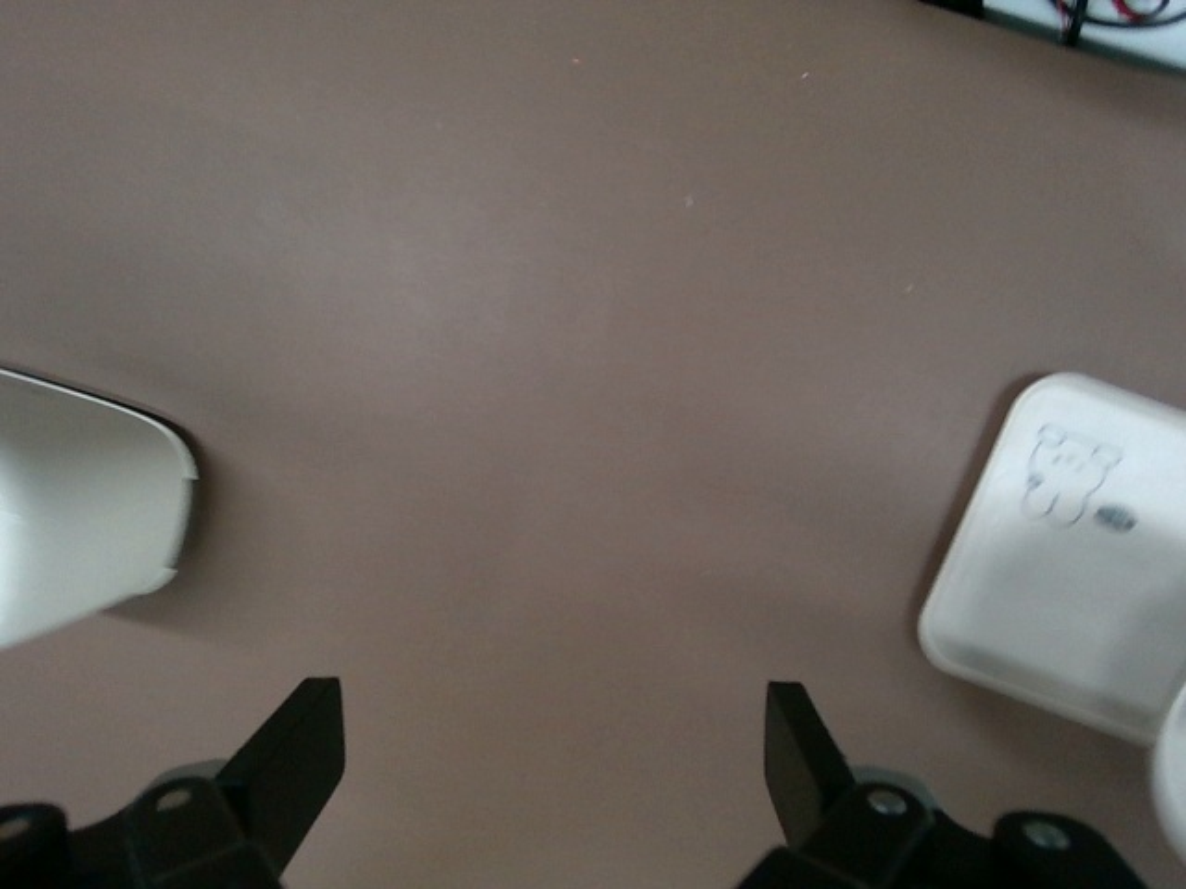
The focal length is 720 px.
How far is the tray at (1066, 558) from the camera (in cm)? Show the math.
Actual span ~ 22.9 cm
Opposite edges: (1031, 702), (1144, 398)
Span in pixels = sqrt((1144 - 1031)**2 + (702 - 398)**2) = 324 px
Distance = focal length * actual span / span in pixels = 720 * 22.9 / 324 = 50.9 cm
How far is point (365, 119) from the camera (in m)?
0.501
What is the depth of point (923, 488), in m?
0.509
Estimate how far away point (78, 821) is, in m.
0.565
